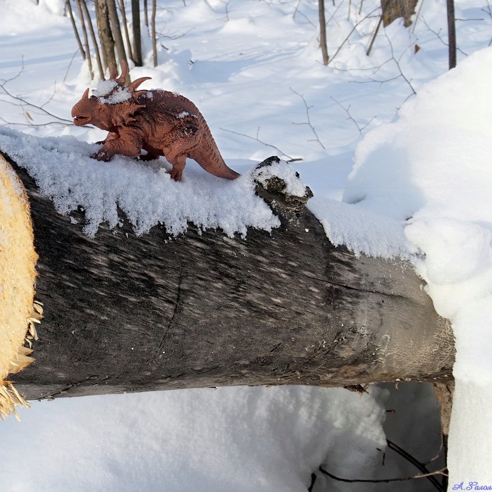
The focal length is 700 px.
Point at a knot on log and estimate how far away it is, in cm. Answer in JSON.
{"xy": [281, 187], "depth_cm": 68.0}
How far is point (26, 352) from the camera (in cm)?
55.0
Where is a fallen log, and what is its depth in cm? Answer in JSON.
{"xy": [150, 300], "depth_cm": 59.9}
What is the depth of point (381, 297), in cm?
72.6
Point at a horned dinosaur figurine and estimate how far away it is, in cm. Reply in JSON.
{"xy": [149, 126], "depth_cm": 67.9}
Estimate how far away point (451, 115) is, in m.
0.866
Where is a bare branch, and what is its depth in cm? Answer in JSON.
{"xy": [11, 97], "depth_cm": 235.9}
